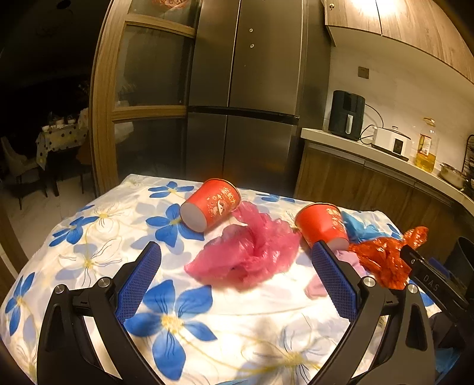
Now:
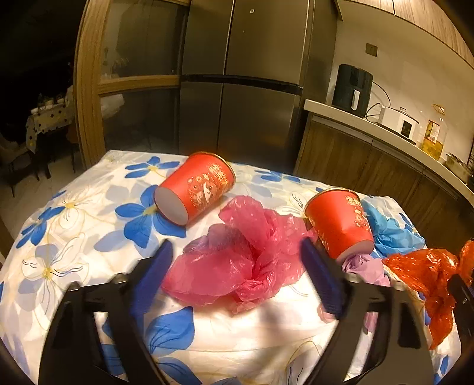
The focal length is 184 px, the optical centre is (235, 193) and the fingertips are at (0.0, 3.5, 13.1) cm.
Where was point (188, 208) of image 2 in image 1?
[207, 218]
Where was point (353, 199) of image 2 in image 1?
[332, 210]
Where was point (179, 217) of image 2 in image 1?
[200, 225]
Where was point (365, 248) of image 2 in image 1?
[341, 245]
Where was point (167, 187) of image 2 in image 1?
[192, 203]
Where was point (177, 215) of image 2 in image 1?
[198, 224]
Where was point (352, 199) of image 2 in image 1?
[331, 210]
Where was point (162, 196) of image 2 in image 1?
[186, 210]
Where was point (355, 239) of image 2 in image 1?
[331, 237]
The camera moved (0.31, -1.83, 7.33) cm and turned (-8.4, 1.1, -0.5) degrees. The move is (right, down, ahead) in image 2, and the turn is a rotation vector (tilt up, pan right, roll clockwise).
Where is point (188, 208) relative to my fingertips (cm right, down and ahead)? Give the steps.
Match in image 1: (207, 218)
Lens distortion: small
With the camera's turn undone = (207, 218) rotated by (8.4, -1.1, 0.5) degrees = (204, 191)
Disparity in y = 191 - 208 = -17 px
Pixels from centre = 191 - 193 = -2 px
Depth = (focal length * move down - pixels from centre * move ahead) / disparity = (184 * (-1.83) - (-2) * 7.33) / (-17) = (-336.72 - (-14.66)) / (-17) = -322.06 / (-17) = 18.9 cm
Right of the camera ≈ -5.0 cm
Down from the camera ≈ 1.6 cm
From the fingertips = (right, down, depth) - fingertips = (-5.0, 1.6, 18.9) - (0.0, 3.5, 13.1) = (-5.0, -1.9, 5.8) cm
Between the fingers? no
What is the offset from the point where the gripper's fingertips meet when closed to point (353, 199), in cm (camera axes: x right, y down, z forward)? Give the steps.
Match in image 1: (332, 210)
Lens distortion: too large to triangulate
Depth ≈ 19.5 cm
Right of the camera ≈ 14.7 cm
Down from the camera ≈ 0.7 cm
From the fingertips = (right, down, depth) - fingertips = (14.7, 0.7, 19.5) - (0.0, 3.5, 13.1) = (14.7, -2.8, 6.4) cm
Between the fingers? no
